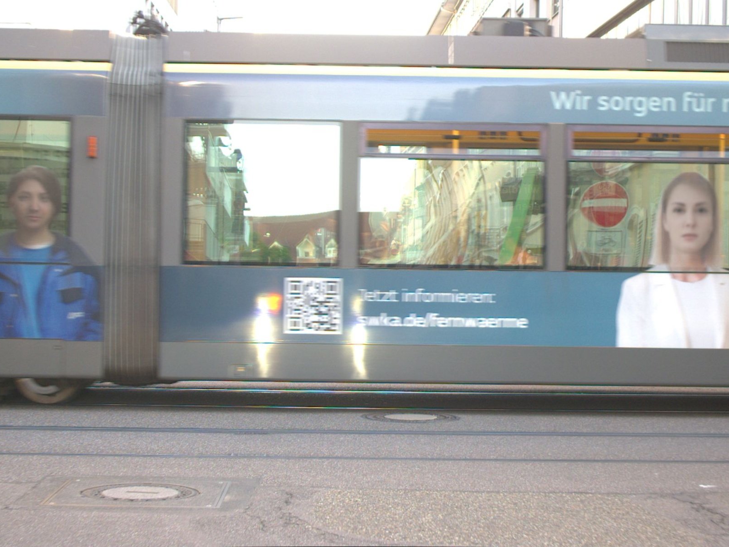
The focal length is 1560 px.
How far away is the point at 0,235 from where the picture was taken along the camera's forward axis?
528 inches

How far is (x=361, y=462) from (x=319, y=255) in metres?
2.77

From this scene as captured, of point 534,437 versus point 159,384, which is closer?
point 534,437

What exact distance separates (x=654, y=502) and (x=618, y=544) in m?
1.53

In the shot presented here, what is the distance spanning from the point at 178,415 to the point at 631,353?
13.0ft

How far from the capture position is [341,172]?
15972 millimetres

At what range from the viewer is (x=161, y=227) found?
44.2ft

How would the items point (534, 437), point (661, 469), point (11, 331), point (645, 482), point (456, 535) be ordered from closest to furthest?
point (456, 535)
point (645, 482)
point (661, 469)
point (534, 437)
point (11, 331)

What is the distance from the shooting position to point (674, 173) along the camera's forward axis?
44.1 feet

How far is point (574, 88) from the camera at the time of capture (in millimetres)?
13486

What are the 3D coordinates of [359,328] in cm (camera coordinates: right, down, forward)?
(-5, 47, 1345)

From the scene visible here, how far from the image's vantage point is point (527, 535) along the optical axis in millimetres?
8390

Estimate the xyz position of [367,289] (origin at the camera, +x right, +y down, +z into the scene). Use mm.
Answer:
(30, 137, 13456)

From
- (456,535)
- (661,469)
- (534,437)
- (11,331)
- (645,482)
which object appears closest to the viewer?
(456,535)

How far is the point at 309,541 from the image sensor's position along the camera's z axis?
8.06 m

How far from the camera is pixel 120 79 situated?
529 inches

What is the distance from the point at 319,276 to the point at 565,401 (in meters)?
3.36

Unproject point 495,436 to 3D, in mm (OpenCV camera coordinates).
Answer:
(1064, 1312, 12655)

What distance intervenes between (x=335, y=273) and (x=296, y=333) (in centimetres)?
62

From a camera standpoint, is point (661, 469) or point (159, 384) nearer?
point (661, 469)

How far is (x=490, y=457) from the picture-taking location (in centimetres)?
1148

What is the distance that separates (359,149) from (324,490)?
664cm

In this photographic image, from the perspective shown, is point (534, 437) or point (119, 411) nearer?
point (534, 437)
